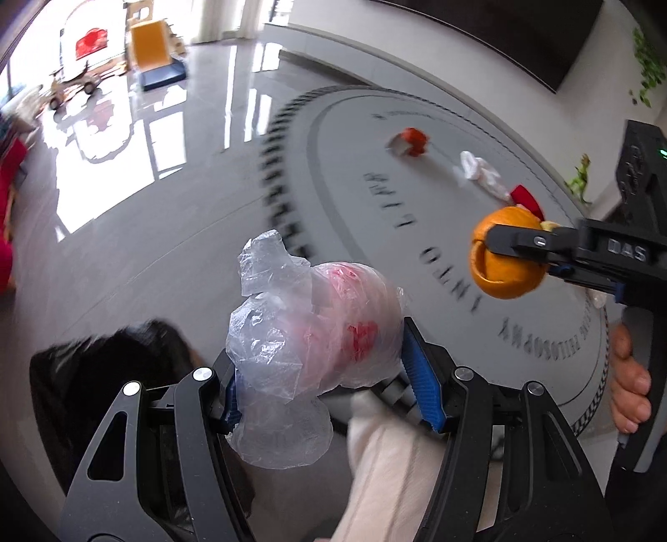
In this image, the depth of the orange peel at x=500, y=275 is roughly 13.1 cm.
The depth of the round table at x=417, y=188 exceeds that of the surface at x=369, y=375 by 18.4 cm.
The camera is separated from the surface at x=389, y=370 by 11.1 cm.
